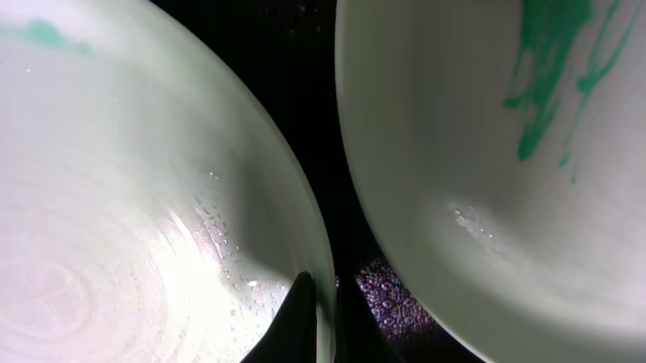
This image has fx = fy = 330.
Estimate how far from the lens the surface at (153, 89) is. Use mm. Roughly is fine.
Around 81 millimeters.
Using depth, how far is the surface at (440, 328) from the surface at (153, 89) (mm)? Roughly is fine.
It comes to 110 millimeters.
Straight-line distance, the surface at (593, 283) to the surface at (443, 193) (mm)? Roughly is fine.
About 54 millimeters.
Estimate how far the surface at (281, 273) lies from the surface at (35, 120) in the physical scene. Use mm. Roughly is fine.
~77 millimeters
